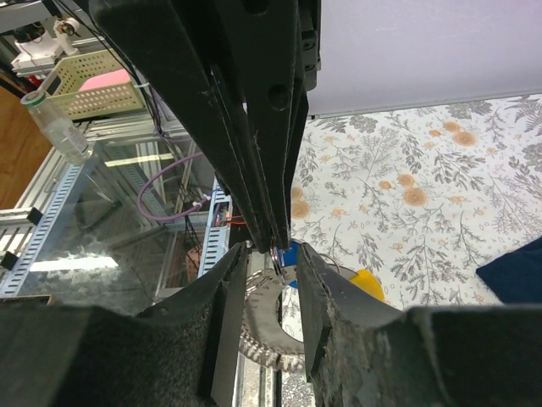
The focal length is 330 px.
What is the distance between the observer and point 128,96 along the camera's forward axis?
85.1 cm

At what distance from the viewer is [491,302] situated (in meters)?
0.448

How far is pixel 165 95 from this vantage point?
106 mm

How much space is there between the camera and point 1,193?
67.63 inches

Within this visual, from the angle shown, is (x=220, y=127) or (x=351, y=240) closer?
(x=220, y=127)

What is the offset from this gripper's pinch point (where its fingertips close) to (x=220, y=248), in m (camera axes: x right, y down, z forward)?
(-0.091, 0.053, 0.422)

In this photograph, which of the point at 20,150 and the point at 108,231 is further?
the point at 20,150

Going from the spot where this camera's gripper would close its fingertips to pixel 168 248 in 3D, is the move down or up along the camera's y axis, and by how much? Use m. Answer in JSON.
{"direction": "down", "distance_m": 0.054}

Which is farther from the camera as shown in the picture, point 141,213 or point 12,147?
point 12,147

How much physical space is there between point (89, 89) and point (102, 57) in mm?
231

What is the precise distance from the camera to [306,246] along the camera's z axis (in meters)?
0.134

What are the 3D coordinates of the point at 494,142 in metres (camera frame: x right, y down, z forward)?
(0.417, -0.122, 0.619)

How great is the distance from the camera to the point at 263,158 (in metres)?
0.128

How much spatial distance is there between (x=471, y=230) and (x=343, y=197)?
0.685ft

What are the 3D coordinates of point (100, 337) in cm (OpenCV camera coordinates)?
(-1.7, 1.3, 3.2)

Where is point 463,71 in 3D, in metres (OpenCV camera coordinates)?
(0.417, -0.298, 0.721)

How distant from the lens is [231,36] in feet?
0.299

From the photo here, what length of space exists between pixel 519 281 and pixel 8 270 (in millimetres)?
841

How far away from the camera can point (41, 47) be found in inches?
44.46

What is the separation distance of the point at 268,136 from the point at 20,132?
239.6 centimetres

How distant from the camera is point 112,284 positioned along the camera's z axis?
0.565 metres

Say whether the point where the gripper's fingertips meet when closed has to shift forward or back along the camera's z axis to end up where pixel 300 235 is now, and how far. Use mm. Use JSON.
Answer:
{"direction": "forward", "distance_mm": 414}

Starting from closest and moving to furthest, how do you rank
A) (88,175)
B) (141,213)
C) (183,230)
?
(183,230)
(141,213)
(88,175)

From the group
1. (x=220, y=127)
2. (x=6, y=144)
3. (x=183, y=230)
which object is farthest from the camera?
(x=6, y=144)

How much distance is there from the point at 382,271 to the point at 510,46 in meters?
0.566

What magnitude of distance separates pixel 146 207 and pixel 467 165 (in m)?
0.619

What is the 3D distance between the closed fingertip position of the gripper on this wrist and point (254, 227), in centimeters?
1.2
